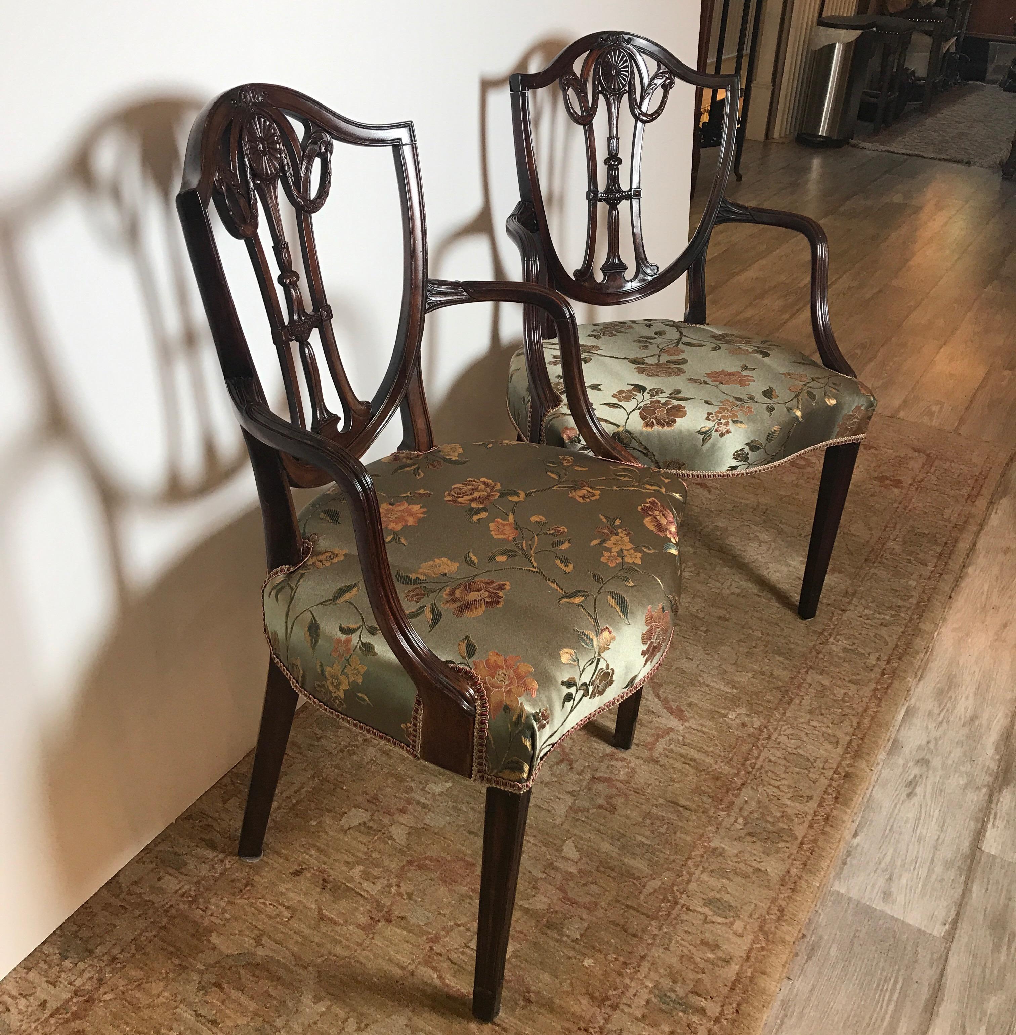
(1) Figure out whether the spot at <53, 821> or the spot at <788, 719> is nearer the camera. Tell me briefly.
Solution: Going with the spot at <53, 821>.
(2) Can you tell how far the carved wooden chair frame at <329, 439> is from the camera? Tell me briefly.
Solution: Its depth is about 1.74 m.
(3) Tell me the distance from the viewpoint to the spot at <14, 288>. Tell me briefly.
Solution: The spot at <14, 288> sits about 1.61 m away.
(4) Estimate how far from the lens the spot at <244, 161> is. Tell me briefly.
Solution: The depth is 1.68 m.
